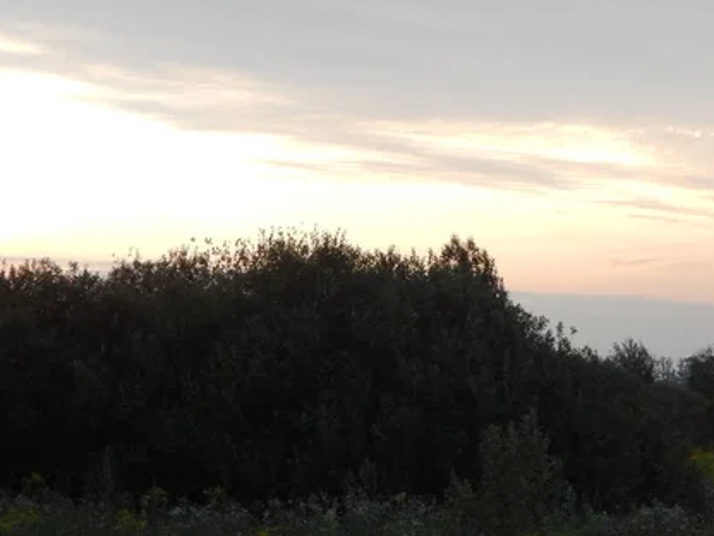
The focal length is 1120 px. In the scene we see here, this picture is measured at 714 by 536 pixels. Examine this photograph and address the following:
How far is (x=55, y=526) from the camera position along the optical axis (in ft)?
44.1

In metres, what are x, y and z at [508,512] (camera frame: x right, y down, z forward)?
(1.44, 2.33, 10.53)

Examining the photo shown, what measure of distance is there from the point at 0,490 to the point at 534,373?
9.37 meters

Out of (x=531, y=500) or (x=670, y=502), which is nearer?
(x=531, y=500)

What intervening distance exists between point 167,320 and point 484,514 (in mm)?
11571

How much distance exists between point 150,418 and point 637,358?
22.6 m

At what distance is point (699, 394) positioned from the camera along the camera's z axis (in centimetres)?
5039

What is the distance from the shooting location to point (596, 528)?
491 inches

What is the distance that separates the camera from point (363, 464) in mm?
19022

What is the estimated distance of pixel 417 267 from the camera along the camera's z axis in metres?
22.8

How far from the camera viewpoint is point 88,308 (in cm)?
2159

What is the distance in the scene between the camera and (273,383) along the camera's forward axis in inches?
791

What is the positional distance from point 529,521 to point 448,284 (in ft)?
36.8

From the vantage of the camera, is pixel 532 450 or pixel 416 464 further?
pixel 416 464

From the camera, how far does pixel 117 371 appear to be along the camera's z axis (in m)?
20.7

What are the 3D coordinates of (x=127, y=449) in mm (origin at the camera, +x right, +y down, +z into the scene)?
(-4086, 3237, 20158)

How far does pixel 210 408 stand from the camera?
1988 centimetres

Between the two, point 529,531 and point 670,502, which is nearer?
point 529,531

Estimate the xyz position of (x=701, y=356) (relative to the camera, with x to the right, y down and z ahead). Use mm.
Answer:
(17433, 4473, 55847)

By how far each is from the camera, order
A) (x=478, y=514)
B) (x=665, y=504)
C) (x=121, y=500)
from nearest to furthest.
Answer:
(x=478, y=514) → (x=121, y=500) → (x=665, y=504)

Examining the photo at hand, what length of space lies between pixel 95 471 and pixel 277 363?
3640 mm

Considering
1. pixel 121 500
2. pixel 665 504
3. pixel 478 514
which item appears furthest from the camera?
pixel 665 504

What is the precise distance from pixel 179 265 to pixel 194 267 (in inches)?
14.7
